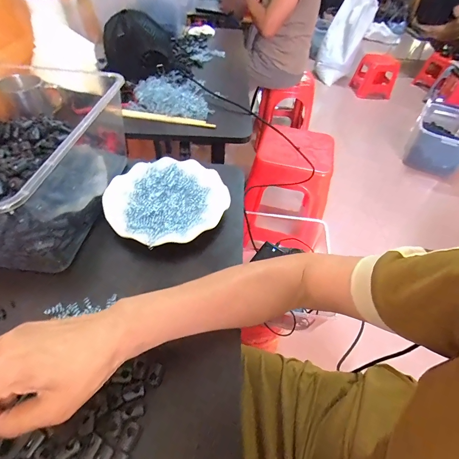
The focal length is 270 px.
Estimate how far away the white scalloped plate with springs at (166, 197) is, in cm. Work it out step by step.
Opposite edges: (101, 201), (231, 201)
True size ≈ 20.2 cm
Size in the image = 231 − 101 = 130 px
Depth = focal length × true size / size in the image = 270 × 20.2 / 130 = 42.0 cm
